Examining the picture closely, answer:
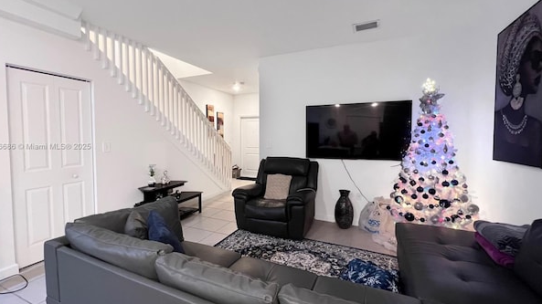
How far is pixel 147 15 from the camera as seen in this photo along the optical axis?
8.28ft

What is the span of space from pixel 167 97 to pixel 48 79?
5.47 feet

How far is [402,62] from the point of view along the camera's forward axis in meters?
3.10

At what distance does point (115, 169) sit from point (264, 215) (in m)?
2.02

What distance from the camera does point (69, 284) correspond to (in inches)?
49.0

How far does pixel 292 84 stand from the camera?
371 cm

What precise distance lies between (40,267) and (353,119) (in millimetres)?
3900

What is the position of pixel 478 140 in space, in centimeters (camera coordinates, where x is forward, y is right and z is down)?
(265, 226, -13)

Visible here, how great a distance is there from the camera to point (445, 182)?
2.60 meters

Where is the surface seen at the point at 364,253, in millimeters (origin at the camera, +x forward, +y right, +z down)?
(2611, 1001, 1090)

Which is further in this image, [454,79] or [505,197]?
[454,79]

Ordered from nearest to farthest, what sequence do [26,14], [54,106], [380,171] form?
[26,14]
[54,106]
[380,171]

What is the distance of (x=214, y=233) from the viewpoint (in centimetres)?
317

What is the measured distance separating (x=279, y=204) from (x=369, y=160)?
1421 mm

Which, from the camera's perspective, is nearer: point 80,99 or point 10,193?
point 10,193

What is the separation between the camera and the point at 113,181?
3036mm

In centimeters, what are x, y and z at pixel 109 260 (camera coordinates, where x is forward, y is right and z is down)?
(115, -79, 53)

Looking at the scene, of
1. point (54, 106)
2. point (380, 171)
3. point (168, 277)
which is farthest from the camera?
point (380, 171)

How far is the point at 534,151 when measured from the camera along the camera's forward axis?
172cm

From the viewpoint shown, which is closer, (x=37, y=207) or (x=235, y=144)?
(x=37, y=207)

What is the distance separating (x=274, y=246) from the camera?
9.00 ft

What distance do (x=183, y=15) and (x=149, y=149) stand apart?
6.40 feet

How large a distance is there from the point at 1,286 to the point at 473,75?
5018mm
